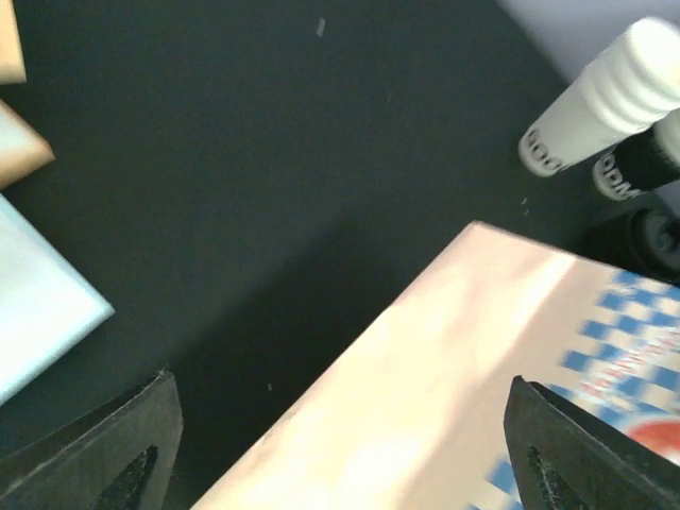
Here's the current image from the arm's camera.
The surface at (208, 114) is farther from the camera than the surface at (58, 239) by 3.0 inches.
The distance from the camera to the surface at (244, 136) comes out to 15.9 inches.
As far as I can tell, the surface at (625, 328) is 8.4 inches from the camera.
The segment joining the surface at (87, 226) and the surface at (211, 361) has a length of 5.8 inches.
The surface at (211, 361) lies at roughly 12.9 inches from the camera.
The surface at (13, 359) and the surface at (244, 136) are 10.2 inches apart.
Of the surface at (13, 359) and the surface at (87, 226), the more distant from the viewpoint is the surface at (87, 226).
